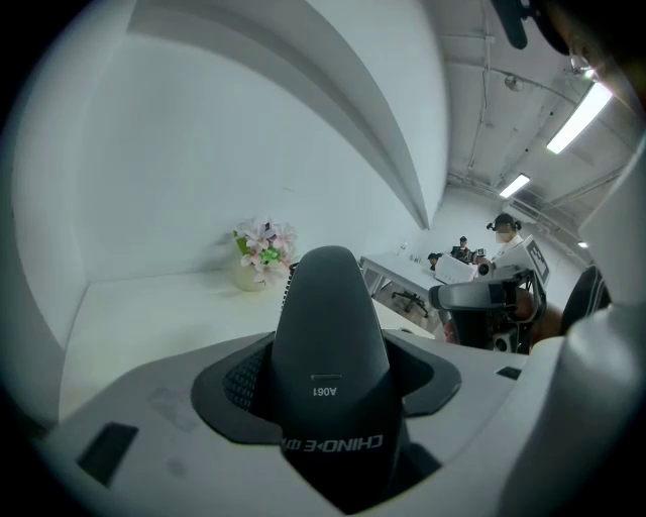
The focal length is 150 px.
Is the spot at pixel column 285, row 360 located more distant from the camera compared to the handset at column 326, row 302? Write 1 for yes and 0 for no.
0
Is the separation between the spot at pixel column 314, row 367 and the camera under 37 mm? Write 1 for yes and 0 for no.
0
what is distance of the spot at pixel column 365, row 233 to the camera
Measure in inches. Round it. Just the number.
41
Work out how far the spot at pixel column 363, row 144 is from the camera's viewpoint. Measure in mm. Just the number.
618
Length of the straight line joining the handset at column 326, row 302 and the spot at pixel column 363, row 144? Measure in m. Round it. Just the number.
0.79
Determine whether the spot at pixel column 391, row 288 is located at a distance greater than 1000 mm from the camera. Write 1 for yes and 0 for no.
1
